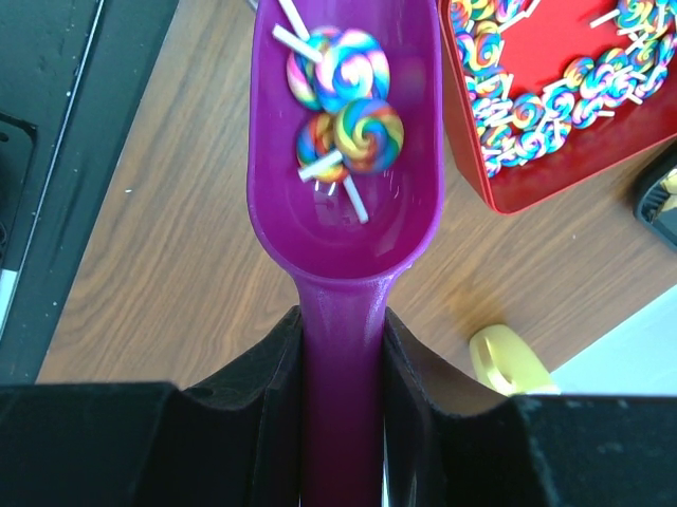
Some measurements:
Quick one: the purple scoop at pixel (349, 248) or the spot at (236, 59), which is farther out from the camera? The spot at (236, 59)
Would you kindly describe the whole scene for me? A black gripper holds a purple scoop containing a few small rainbow-swirled lollipops above a wood-grain surface. A red container with many more of these lollipops is nearby, along with a pale yellow object and parts of some dark items at the edges.
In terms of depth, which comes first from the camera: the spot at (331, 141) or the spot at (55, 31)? The spot at (331, 141)
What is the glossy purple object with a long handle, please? A scoop
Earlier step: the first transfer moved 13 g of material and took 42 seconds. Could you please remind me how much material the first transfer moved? 13 g
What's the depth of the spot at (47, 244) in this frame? 12.7 inches
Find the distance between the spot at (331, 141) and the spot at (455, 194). 10.6 inches
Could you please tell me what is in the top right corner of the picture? It is a red container holding many small rainbow-swirled lollipops.
